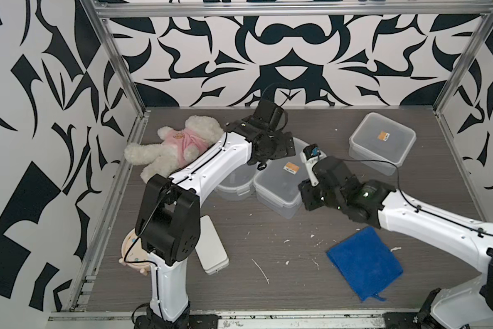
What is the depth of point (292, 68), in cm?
113.0
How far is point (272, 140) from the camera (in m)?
0.84
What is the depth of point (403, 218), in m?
0.54
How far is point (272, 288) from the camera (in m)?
0.82
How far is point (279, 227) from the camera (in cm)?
92.5
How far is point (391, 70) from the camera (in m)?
1.14
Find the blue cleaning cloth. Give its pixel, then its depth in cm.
(367, 262), 85.1 cm
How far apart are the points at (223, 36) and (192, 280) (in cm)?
74.0
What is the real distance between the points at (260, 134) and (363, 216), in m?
0.26
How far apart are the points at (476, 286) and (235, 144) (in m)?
0.49
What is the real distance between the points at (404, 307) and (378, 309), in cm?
7.3
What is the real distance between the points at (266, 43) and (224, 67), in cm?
18.2
